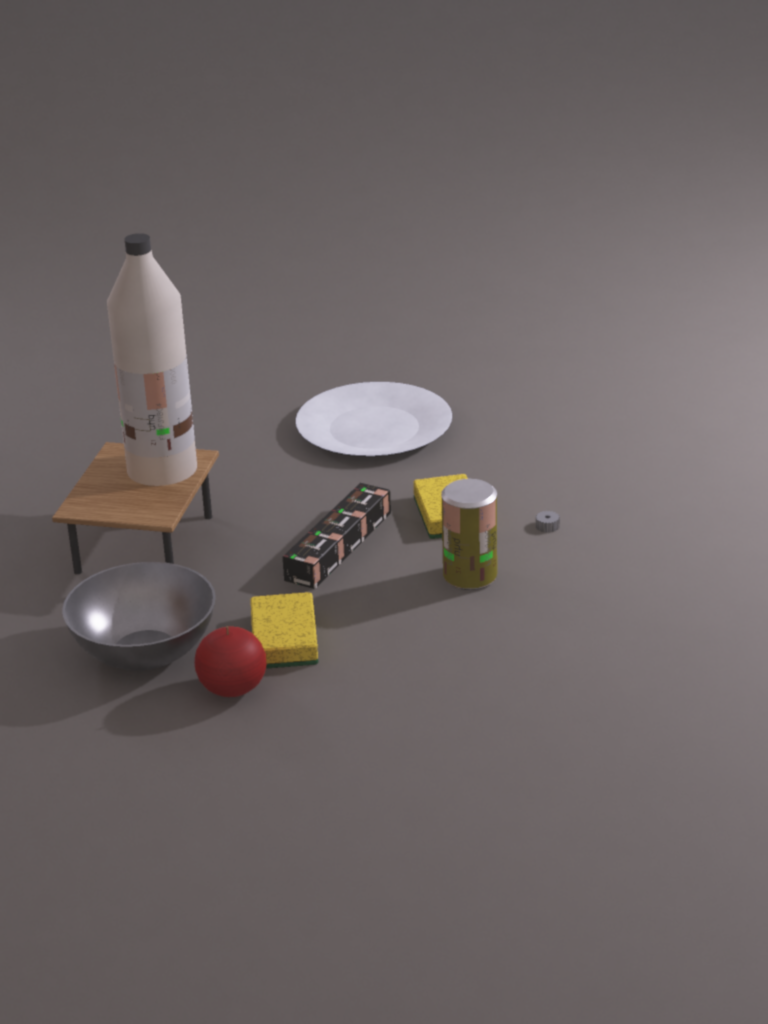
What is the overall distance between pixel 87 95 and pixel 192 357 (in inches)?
51.64

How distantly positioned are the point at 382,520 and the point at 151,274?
0.444m

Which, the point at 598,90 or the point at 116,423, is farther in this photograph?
the point at 598,90

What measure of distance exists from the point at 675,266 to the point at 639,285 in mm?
98

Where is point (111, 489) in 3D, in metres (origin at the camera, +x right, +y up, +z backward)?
(-0.338, 0.028, -2.331)

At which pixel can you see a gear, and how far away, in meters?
[547, 521], 2.375 meters

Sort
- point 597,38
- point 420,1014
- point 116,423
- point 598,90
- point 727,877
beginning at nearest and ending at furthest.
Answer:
point 420,1014 < point 727,877 < point 116,423 < point 598,90 < point 597,38

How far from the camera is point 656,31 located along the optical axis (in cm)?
419.5

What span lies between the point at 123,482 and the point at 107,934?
715 mm

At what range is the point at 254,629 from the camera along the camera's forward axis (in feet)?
7.107

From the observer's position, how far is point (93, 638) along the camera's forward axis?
218.2 centimetres

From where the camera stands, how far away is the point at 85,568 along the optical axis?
234.4 cm

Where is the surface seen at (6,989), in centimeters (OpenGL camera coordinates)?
(-34.6, -43.8, -172.5)

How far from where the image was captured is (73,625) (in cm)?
215.8

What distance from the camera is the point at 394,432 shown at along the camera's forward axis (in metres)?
2.614

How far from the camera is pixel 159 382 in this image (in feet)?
7.427

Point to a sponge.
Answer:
(285, 629)

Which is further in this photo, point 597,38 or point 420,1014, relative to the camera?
point 597,38

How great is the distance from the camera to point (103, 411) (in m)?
2.707
